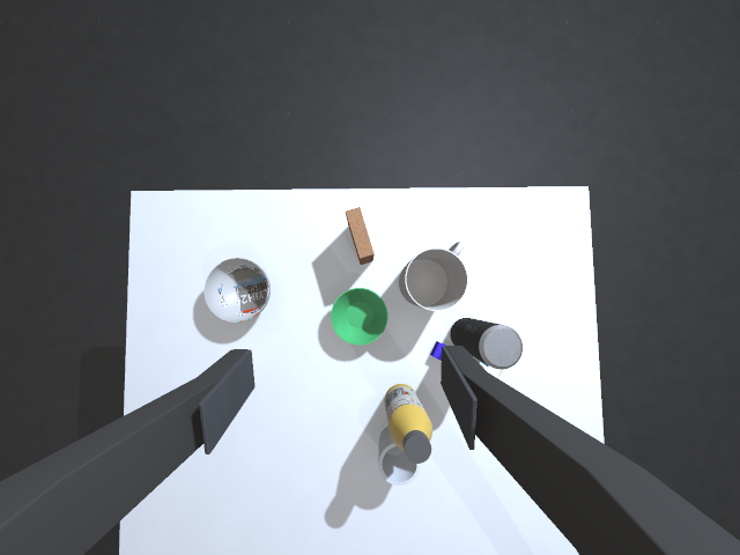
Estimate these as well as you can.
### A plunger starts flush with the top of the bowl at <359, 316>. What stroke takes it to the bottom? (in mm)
33

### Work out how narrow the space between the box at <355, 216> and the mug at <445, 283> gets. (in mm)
47

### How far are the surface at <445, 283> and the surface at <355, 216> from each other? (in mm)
187

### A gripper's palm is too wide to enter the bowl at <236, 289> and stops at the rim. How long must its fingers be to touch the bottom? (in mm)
43

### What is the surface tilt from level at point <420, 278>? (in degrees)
0

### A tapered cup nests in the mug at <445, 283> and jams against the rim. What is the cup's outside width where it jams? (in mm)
81

